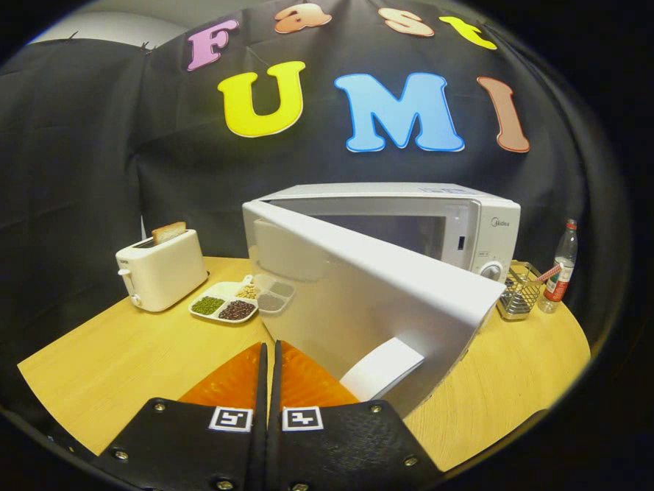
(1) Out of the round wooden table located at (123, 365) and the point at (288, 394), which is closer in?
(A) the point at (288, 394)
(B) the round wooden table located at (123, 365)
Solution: (A) the point at (288, 394)
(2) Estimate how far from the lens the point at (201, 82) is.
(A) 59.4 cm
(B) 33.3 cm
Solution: (A) 59.4 cm
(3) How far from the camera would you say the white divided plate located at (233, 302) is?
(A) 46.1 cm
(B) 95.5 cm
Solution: (A) 46.1 cm
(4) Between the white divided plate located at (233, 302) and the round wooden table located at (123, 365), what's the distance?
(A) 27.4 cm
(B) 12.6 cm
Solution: (A) 27.4 cm
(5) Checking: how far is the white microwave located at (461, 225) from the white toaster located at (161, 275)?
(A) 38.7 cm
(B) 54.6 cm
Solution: (B) 54.6 cm
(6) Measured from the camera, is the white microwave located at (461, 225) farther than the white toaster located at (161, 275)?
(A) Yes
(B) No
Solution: (B) No
